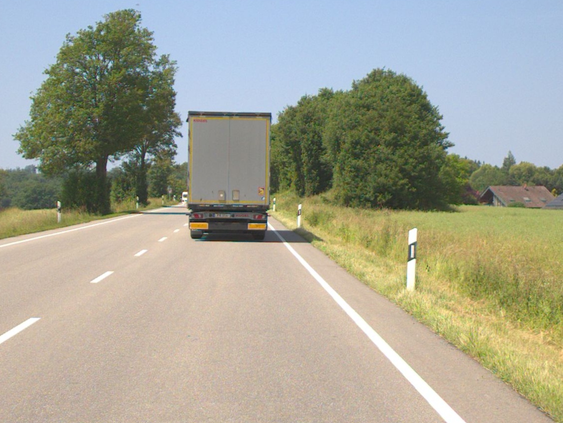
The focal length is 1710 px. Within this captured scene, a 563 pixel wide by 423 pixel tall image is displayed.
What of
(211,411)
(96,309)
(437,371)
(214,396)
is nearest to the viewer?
(211,411)

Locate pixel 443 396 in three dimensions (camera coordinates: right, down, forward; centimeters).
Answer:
(123, 139, 1294)

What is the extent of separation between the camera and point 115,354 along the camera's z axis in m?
15.9

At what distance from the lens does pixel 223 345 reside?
675 inches

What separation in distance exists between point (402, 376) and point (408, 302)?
31.4ft

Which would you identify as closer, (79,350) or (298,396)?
(298,396)

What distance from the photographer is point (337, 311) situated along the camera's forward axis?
21985 mm

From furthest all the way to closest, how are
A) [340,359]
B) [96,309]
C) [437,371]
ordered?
[96,309] → [340,359] → [437,371]

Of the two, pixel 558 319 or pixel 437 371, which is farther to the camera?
pixel 558 319

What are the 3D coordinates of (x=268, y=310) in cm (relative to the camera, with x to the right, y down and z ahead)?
(-17, 127, 2197)

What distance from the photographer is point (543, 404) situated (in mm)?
12513

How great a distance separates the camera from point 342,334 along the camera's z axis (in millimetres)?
18574

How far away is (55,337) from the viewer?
17.6 metres

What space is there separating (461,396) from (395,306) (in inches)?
397

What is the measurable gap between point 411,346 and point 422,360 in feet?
4.61

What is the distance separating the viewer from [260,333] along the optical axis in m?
18.5

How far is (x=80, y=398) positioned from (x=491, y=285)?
58.0 feet

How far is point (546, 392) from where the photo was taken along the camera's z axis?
1294cm

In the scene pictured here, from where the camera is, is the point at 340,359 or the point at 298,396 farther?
the point at 340,359

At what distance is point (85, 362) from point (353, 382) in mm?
2645

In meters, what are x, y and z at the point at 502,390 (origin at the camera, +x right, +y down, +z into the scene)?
(1.72, 1.38, 13.32)

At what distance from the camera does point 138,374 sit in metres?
14.2

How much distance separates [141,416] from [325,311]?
10.5 meters
